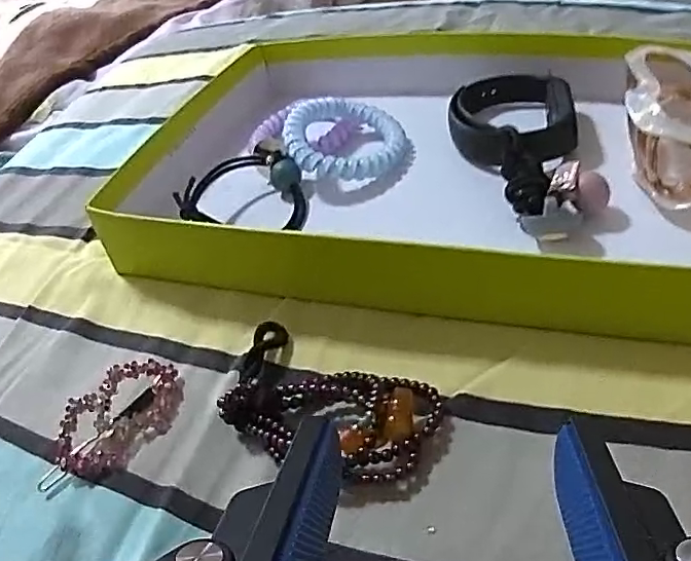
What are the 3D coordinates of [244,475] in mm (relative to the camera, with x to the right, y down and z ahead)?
(-30, 55, 175)

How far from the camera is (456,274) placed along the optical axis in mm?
180

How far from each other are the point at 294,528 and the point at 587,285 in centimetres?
11.1

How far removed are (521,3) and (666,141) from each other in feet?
0.798

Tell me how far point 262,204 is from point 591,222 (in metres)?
0.133

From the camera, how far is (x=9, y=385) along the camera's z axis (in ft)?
0.737

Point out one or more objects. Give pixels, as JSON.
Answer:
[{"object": "bead bracelet", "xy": [346, 410]}]

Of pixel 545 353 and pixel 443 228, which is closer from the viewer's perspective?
pixel 545 353

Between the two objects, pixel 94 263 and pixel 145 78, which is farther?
pixel 145 78

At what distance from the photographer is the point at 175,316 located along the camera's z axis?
0.231 metres

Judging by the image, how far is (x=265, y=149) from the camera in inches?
10.51

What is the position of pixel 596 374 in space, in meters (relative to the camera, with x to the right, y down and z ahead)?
(0.071, 0.027, 0.168)

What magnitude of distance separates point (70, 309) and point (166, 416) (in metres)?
0.085

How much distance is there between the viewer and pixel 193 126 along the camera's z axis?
11.54 inches

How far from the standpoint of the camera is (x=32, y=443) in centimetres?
20.1

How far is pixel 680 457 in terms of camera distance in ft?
0.469

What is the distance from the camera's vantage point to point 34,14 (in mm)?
898
